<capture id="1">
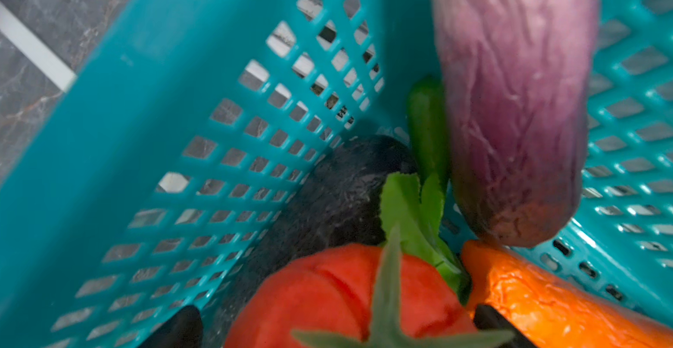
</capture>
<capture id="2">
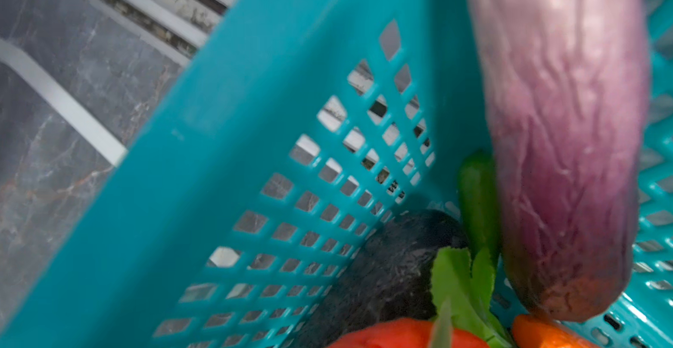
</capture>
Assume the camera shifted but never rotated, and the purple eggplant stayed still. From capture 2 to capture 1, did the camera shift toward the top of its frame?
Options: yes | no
no
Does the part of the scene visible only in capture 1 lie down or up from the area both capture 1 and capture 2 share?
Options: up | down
down
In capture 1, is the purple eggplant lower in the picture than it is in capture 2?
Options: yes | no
no
